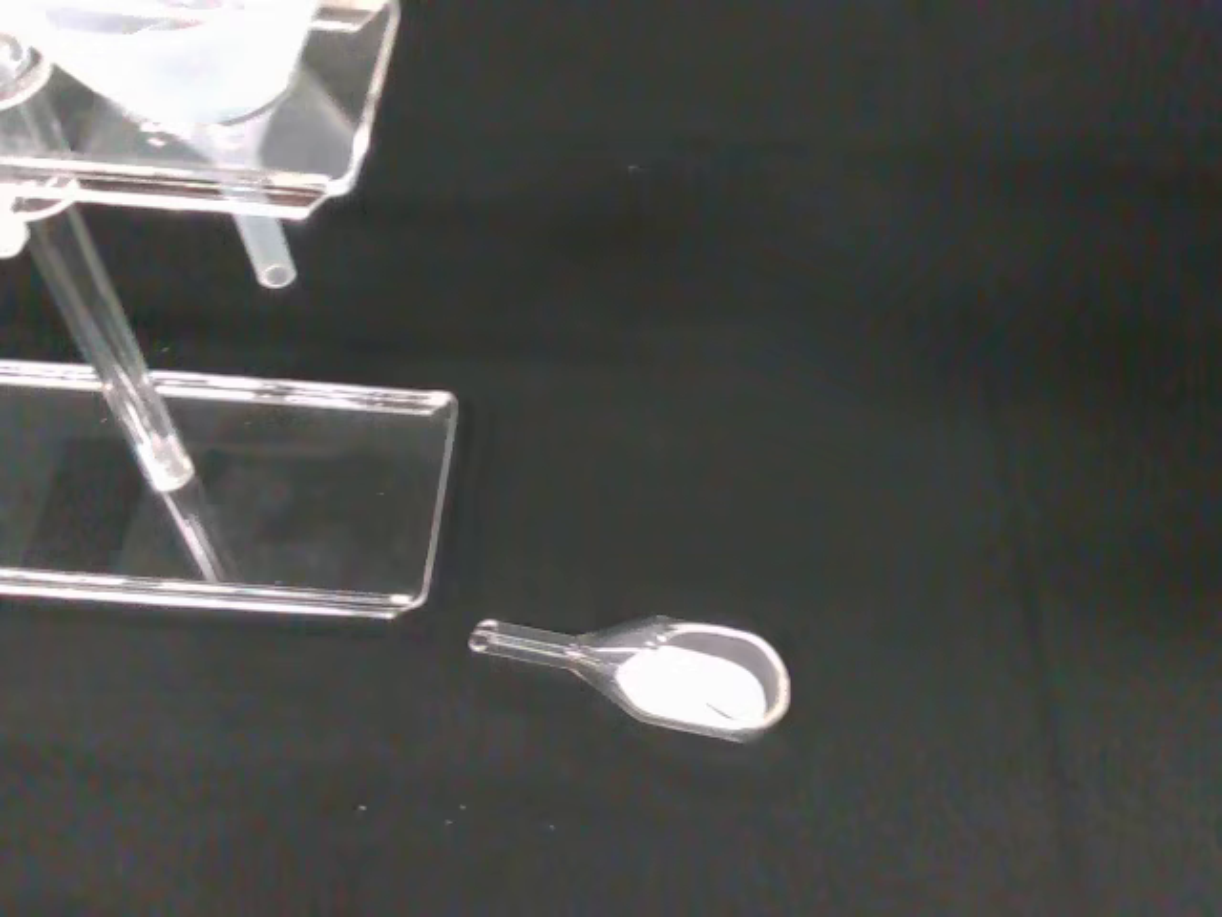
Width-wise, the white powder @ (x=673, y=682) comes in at 2.4 cm.
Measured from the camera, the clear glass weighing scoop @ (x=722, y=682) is 39.3 cm away.
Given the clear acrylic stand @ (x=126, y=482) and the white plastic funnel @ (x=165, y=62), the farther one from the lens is the clear acrylic stand.
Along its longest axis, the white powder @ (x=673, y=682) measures 5.1 cm.
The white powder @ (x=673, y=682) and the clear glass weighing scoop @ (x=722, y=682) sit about 1.7 cm from each other.
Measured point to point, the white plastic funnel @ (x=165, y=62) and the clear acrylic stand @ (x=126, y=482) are 22.2 cm apart.
